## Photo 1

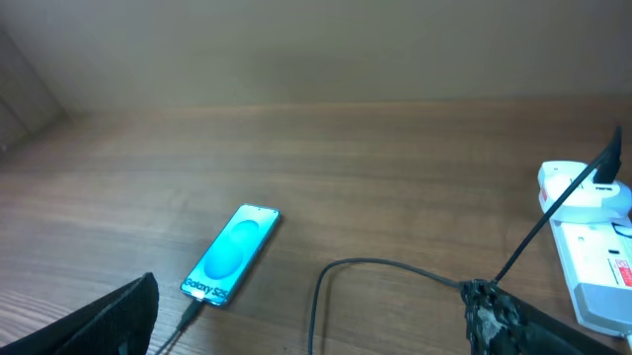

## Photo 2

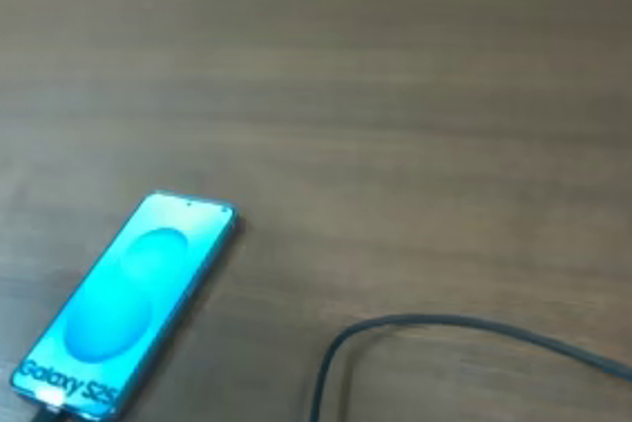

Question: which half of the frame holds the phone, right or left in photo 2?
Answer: Left

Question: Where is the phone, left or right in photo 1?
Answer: Left

